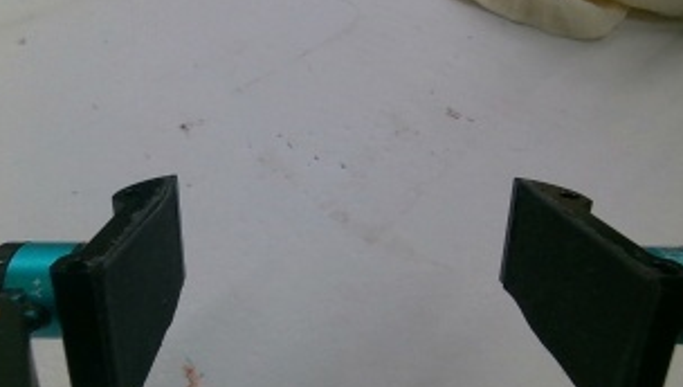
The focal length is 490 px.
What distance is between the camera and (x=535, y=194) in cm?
9.7

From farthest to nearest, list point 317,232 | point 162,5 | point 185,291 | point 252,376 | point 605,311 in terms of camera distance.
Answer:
point 162,5 → point 317,232 → point 185,291 → point 252,376 → point 605,311

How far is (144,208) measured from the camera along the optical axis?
86 mm

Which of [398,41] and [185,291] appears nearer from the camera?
[185,291]

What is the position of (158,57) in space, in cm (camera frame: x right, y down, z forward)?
(-11.8, -8.7, 30.2)

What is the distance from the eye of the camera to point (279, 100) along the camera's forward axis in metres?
0.278

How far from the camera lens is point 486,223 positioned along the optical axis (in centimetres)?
22.5

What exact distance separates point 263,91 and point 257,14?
0.301 feet

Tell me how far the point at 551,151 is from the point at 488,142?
0.031 m

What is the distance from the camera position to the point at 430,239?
21.7 cm

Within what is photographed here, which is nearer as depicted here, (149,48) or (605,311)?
(605,311)

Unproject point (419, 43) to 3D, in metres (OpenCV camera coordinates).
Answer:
(0.050, -0.098, 0.325)

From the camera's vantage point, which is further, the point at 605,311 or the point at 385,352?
the point at 385,352

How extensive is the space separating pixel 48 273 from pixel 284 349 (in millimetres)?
117

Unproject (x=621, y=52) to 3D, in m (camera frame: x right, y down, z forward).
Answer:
(0.178, -0.090, 0.326)

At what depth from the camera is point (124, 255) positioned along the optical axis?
7.4 centimetres

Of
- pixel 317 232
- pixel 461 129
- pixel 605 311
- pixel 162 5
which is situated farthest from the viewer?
pixel 162 5

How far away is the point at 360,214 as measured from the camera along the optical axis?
0.735ft

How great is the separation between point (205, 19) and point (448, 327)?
0.265 m

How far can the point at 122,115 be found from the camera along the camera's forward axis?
0.861ft

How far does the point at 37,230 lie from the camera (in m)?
0.207

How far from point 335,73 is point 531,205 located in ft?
0.714

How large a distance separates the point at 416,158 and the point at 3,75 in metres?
0.256
